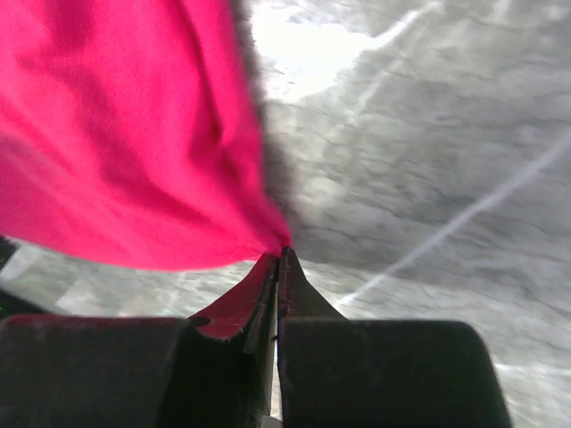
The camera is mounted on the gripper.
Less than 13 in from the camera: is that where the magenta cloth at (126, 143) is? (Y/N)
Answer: Y
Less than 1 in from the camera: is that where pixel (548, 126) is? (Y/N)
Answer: N
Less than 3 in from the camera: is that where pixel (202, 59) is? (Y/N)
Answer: N
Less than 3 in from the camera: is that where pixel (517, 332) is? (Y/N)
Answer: N
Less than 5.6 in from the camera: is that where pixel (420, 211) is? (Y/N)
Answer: Y
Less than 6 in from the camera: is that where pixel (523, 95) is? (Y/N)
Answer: Y
